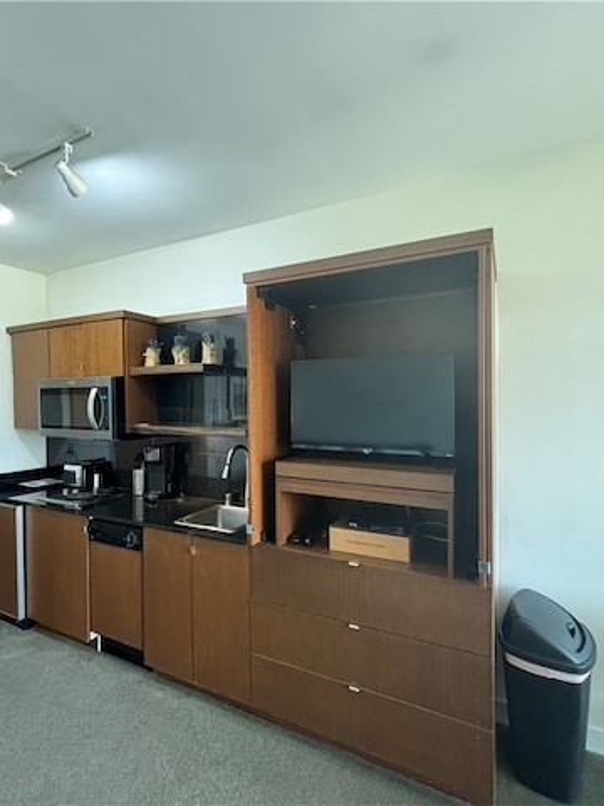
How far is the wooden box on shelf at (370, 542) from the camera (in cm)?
190.9
